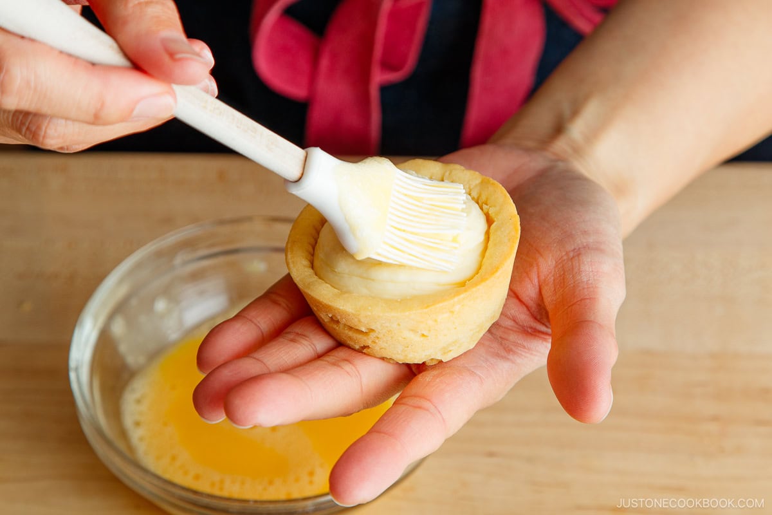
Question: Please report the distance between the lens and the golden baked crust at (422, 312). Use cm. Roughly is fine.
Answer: The camera is 31 cm from the golden baked crust at (422, 312).

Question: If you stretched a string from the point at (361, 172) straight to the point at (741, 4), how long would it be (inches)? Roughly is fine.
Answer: It's about 7 in.

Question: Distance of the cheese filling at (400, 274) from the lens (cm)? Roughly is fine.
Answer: Approximately 32 cm.

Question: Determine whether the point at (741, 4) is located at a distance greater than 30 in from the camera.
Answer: No.

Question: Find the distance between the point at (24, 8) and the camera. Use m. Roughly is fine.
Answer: About 0.26 m.

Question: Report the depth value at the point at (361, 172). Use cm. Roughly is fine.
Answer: Somewhere near 31 cm.

